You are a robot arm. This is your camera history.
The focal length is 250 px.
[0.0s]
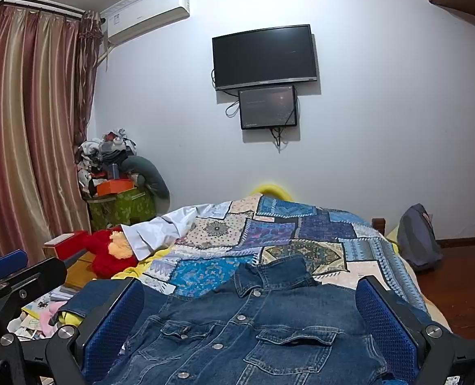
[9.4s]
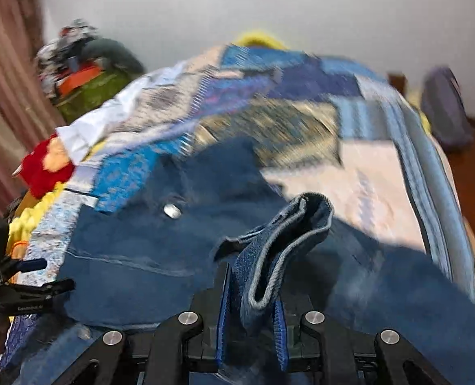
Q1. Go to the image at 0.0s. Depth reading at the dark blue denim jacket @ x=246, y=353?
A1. about 0.33 m

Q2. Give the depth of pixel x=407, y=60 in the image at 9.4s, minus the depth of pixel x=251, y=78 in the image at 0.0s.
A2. -0.60 m

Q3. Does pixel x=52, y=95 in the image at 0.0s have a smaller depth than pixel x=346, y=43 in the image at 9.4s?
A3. no

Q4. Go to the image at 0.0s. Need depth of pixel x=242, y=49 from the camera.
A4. about 1.63 m

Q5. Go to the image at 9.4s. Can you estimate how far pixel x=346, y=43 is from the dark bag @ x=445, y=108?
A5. about 0.66 m

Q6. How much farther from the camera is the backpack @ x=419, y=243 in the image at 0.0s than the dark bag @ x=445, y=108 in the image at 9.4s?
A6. 0.39 m

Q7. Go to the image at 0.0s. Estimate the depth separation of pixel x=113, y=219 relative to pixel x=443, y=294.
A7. about 0.77 m

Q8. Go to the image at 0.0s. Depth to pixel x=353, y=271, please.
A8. about 0.57 m

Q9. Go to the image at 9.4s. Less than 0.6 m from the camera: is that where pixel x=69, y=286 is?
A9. yes

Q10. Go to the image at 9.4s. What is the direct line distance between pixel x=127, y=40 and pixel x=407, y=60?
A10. about 1.87 m

